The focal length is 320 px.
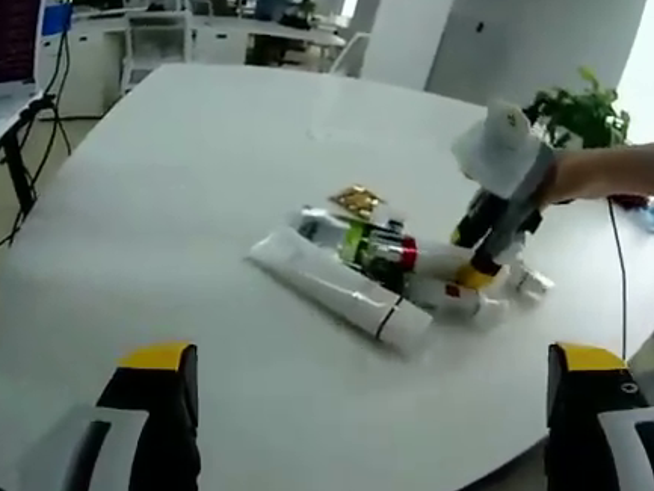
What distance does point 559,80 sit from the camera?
75.51 inches

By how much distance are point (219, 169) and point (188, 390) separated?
0.413 meters

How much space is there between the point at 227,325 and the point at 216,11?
4.334 metres

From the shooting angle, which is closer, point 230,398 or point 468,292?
point 230,398

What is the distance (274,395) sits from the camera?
0.229m

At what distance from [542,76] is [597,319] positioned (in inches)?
110.22

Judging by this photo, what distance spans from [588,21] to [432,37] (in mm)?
1532

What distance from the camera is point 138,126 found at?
1.672ft

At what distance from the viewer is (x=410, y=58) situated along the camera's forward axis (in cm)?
260.1

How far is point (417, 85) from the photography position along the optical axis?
2.830 meters

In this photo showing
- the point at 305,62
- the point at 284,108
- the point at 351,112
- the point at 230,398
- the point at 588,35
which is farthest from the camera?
the point at 305,62

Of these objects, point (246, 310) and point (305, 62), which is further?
point (305, 62)

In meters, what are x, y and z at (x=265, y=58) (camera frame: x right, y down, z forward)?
(-0.766, -2.057, 3.114)

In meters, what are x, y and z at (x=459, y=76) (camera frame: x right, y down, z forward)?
(1.461, -1.887, 3.002)

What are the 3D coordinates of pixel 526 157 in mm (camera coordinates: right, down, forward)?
(161, -68, 217)

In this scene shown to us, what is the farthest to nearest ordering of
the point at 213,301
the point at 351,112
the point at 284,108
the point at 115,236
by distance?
the point at 351,112
the point at 284,108
the point at 115,236
the point at 213,301

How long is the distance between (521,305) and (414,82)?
3.044m

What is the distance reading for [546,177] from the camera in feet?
0.755

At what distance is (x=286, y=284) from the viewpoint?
315 mm

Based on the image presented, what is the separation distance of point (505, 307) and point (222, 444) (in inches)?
12.10

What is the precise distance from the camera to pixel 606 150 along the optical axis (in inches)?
7.86

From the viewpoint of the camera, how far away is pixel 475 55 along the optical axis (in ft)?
8.986

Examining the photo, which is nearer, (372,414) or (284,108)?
(372,414)
